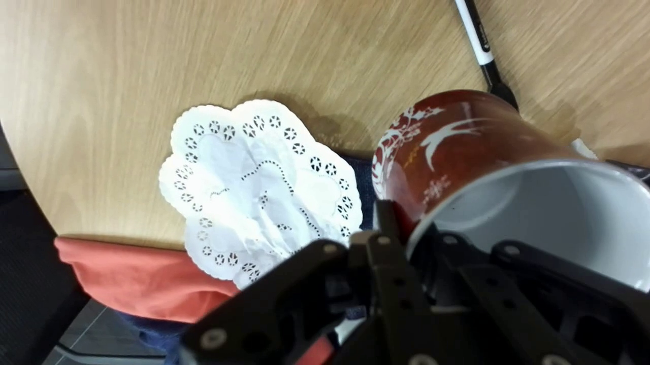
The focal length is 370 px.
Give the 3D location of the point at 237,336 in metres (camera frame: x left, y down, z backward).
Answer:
(0.021, 0.035, -0.085)

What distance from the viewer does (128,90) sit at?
0.350 meters

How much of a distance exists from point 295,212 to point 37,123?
295 mm

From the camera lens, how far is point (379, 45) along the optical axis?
28.3 centimetres

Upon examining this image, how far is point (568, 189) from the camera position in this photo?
0.175 metres

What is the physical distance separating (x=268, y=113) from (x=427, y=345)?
281 millimetres

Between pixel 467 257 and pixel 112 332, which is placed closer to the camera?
pixel 467 257

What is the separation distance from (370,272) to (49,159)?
46.3 centimetres

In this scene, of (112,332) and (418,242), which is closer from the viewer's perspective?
(418,242)

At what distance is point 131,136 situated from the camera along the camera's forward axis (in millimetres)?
380

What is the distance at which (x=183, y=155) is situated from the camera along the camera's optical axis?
371 mm

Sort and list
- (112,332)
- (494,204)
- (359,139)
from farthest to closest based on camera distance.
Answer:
(112,332)
(359,139)
(494,204)

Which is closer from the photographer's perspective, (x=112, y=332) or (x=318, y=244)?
(x=318, y=244)

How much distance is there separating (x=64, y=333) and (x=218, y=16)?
103.1cm

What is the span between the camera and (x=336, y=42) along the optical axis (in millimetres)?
288

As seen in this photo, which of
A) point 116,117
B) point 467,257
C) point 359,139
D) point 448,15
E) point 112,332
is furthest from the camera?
point 112,332

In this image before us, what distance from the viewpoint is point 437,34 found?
0.270 m

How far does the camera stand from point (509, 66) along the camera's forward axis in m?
0.269

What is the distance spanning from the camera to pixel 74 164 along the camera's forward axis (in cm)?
42.2

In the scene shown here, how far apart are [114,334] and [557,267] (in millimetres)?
2385

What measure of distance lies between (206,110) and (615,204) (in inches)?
12.06

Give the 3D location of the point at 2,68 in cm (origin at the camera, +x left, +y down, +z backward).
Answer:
(32.2, -11.3, -36.9)

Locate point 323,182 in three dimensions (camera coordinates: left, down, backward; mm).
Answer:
(4, 0, -339)
